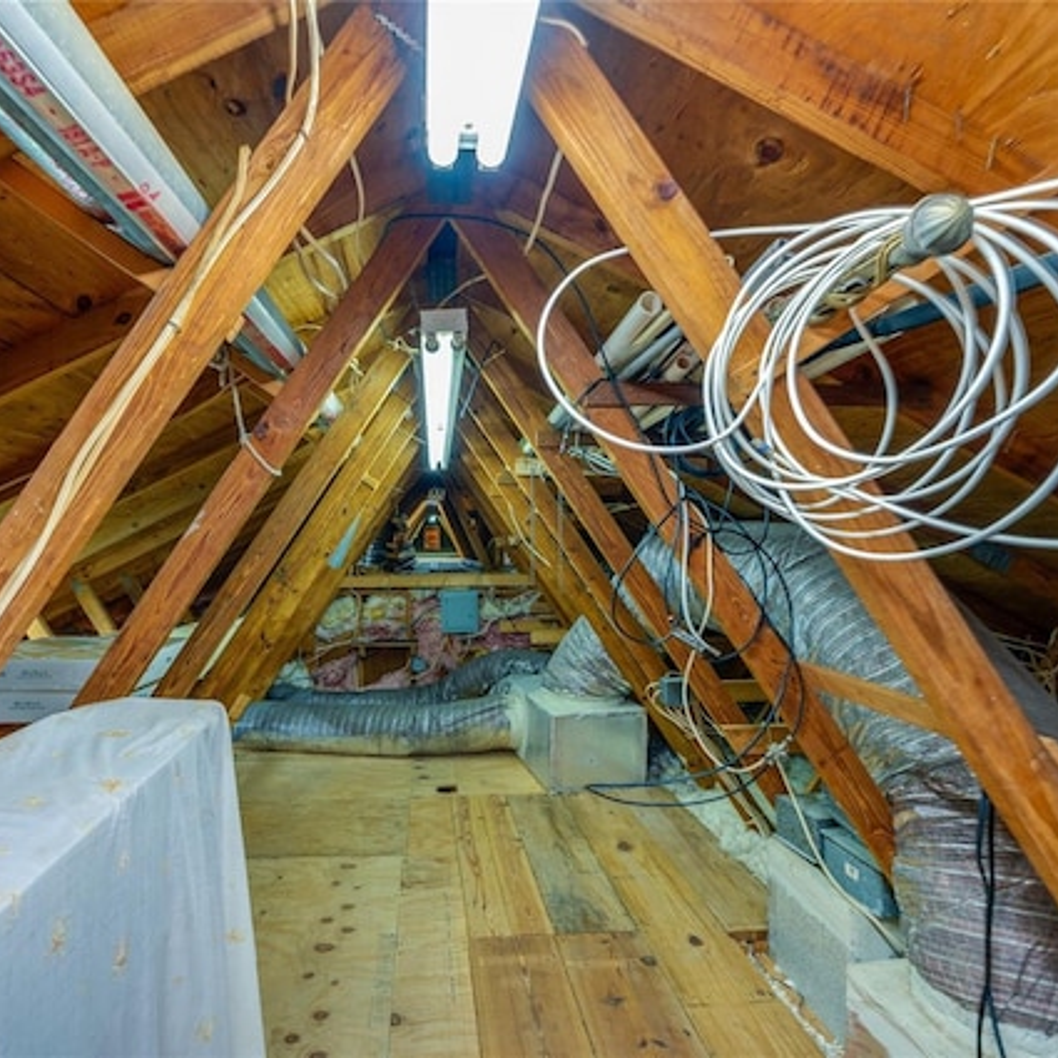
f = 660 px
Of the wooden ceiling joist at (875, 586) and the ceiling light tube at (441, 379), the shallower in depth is the wooden ceiling joist.
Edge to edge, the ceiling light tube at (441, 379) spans 0.11 meters.
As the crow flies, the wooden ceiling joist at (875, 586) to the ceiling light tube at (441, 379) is 1.34 meters.
